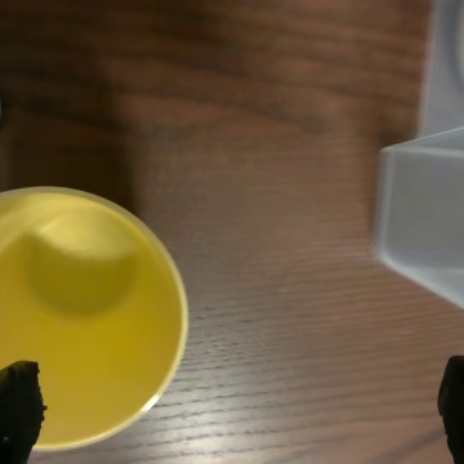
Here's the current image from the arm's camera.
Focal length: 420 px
**Question:** Is it false that the yellow round vessel sits right of the photo's centre?
**Answer:** Yes.

**Question:** Gripper yanks the yellow round vessel sideways, camera view: which way does it go, left or right?
**Answer:** Right.

